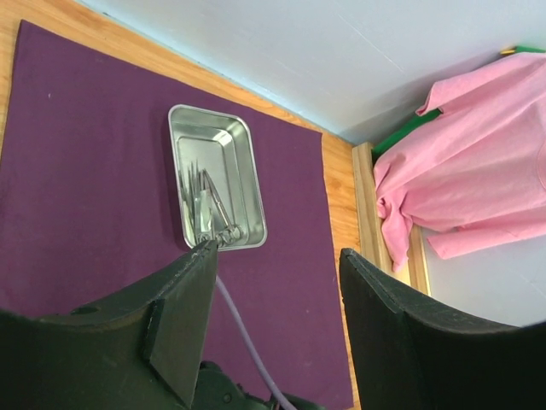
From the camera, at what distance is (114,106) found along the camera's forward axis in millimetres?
502

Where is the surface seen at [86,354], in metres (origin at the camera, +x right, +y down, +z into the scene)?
(-0.031, 0.024, 0.053)

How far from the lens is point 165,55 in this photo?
59.1cm

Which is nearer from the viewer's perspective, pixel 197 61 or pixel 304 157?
pixel 197 61

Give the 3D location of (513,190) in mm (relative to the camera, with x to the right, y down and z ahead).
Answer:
(523, -38, 733)

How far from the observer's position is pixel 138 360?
0.067 metres

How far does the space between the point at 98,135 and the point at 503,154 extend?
2.569 ft

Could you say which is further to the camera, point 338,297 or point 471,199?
point 471,199

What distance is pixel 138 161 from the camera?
506 millimetres

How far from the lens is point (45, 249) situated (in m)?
0.397

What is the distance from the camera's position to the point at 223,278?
0.553 metres

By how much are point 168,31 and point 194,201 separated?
302mm

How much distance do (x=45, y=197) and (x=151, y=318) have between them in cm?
43.0

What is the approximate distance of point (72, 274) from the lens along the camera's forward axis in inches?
16.14

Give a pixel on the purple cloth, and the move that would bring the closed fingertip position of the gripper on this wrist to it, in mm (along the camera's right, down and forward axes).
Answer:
(86,171), offset (-261, -69, 302)

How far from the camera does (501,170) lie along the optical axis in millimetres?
732

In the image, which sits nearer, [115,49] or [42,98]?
[42,98]

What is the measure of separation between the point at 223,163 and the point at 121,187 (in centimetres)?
19.5
